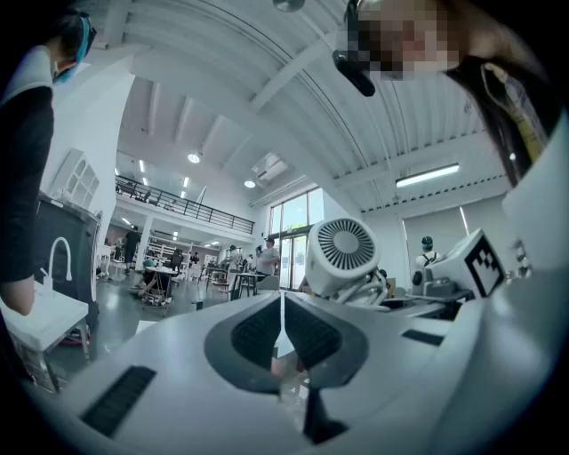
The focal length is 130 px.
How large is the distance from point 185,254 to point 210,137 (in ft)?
15.61

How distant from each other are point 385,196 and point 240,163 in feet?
18.59

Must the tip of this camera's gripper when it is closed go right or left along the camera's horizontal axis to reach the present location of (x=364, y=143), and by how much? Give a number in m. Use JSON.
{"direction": "right", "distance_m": 1.139}

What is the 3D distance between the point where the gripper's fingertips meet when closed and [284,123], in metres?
1.82

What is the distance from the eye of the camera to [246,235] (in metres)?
6.73

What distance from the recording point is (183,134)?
13.786ft

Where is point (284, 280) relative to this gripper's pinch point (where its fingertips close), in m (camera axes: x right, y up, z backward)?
(0.100, -2.155, -5.308)

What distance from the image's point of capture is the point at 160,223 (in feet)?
14.99

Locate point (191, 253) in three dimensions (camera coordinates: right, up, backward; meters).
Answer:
(-4.091, -1.170, -5.350)

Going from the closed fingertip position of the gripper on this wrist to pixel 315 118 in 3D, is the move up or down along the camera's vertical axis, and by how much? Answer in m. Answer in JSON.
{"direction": "up", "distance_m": 1.328}

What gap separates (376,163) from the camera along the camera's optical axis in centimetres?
181.3

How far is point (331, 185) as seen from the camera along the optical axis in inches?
88.63

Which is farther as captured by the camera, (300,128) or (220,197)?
(220,197)

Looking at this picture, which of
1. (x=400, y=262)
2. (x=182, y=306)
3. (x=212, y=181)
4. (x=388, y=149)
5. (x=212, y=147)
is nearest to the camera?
(x=388, y=149)

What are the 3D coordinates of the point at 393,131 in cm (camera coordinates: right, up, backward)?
(145.2, 125.8, -123.3)

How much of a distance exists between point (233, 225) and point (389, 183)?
20.516 ft

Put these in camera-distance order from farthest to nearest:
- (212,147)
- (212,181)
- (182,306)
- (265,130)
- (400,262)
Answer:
(212,181) > (212,147) > (400,262) > (182,306) > (265,130)

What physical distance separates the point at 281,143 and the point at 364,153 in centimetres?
124.6

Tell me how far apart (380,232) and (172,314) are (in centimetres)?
473.2

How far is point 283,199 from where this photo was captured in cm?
631.2

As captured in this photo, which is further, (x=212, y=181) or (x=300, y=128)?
(x=212, y=181)

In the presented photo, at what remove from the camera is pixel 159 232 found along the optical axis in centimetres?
487.4

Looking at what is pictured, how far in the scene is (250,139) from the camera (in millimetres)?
4511

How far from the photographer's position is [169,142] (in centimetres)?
422.6

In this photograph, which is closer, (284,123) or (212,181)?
(284,123)

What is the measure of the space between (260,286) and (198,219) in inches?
181.53

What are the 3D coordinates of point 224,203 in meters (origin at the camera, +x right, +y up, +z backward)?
(-2.833, 1.219, -6.235)
